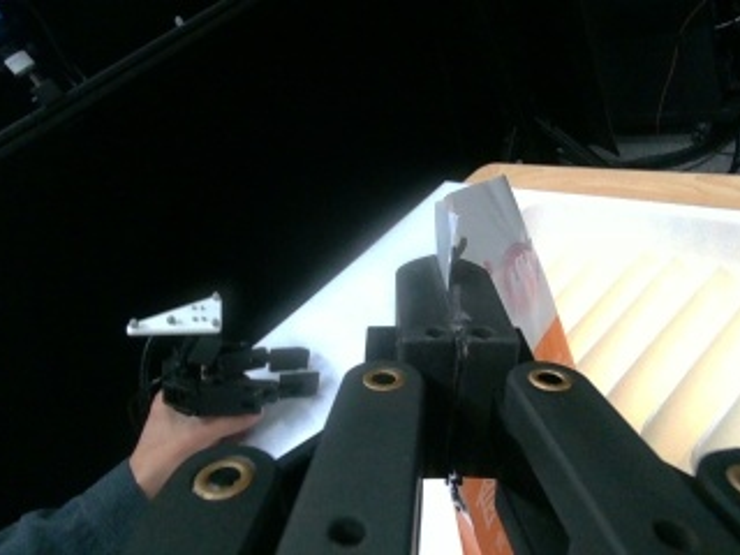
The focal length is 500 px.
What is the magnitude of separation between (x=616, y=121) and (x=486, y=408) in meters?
1.843

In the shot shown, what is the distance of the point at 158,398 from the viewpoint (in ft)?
1.526

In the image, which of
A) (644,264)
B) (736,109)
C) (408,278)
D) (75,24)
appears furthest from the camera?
(736,109)

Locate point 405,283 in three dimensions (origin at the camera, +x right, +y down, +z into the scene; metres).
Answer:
(0.008, 0.001, 0.110)

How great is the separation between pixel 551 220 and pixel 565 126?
1.348m

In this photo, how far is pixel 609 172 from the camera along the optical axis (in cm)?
55.7

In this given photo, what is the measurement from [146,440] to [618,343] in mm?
395

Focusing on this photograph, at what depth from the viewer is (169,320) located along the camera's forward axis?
0.433 m

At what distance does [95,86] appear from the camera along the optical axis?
3.295 feet

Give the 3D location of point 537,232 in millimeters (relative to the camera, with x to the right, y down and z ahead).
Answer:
(138, -37, 409)

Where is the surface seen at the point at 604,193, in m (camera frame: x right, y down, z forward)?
(0.252, -0.090, 0.528)

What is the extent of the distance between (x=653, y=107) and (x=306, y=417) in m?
1.589

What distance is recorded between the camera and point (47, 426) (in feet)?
3.544

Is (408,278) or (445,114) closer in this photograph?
(408,278)

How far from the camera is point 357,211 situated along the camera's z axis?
1378 mm

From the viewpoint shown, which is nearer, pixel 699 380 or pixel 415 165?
pixel 699 380

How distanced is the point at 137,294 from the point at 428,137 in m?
0.886

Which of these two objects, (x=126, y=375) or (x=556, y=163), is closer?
(x=126, y=375)

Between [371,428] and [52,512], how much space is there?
49.9 cm

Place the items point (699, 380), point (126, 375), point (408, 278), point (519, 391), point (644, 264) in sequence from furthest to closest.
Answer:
point (126, 375) → point (644, 264) → point (699, 380) → point (408, 278) → point (519, 391)

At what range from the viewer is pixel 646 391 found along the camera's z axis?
0.278 metres

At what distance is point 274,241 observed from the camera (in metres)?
1.266

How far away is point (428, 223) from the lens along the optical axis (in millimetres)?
660
